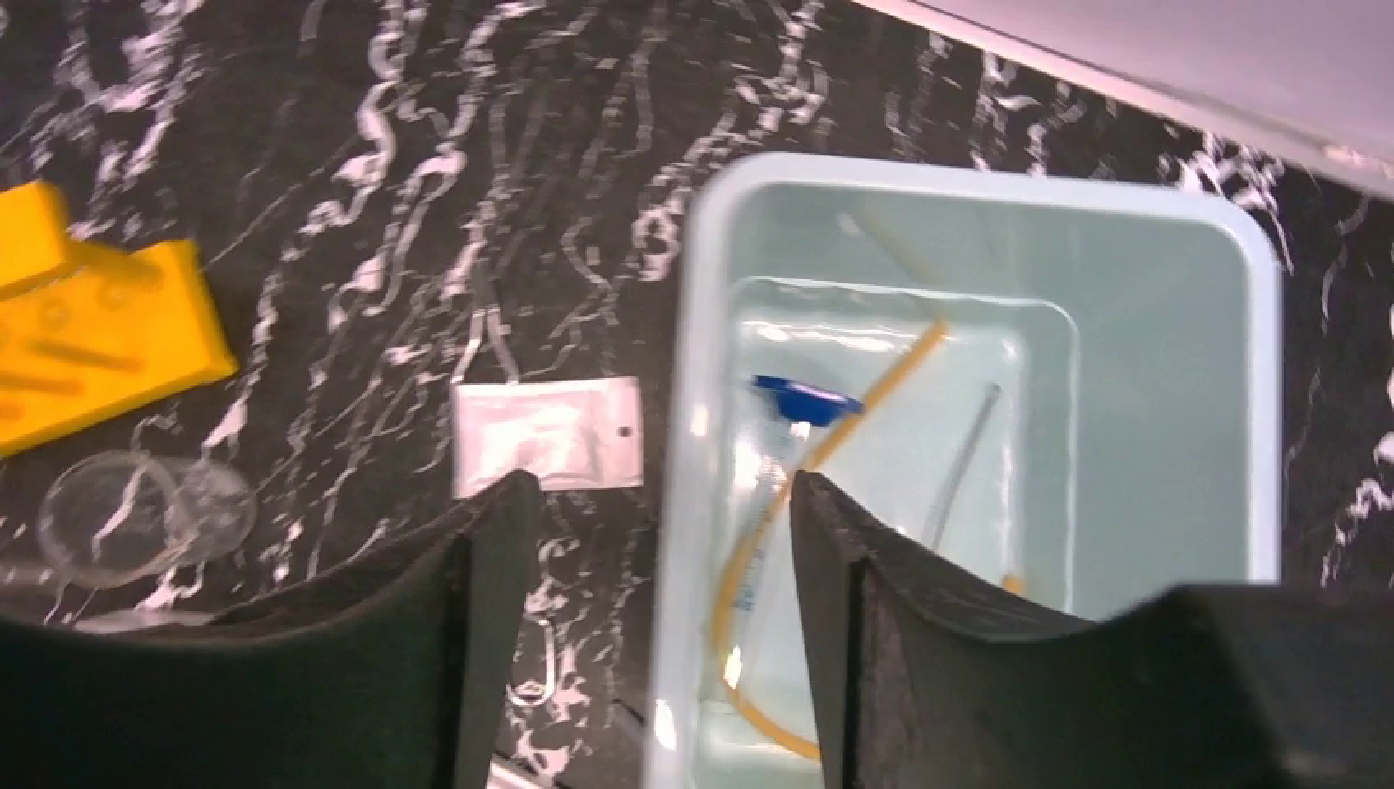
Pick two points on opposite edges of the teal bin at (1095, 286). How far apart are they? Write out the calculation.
Real size ≈ 21.4 cm
Opposite edges: (668, 467), (1278, 509)
Apparent size = √((1278 − 668)² + (509 − 467)²) = 611 px
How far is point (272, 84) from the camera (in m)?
0.401
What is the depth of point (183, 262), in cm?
38.0
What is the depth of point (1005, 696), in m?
0.050
